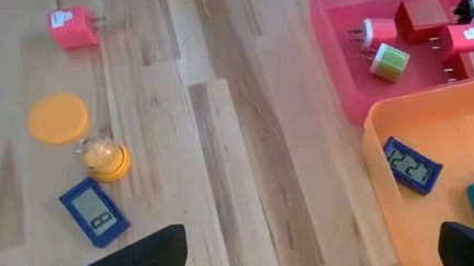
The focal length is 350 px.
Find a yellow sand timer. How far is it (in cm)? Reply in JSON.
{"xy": [58, 116], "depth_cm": 27.2}
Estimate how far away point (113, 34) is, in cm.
41.8
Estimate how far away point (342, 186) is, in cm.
36.6
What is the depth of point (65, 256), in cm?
33.0
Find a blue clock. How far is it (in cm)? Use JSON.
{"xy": [99, 218], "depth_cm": 33.2}
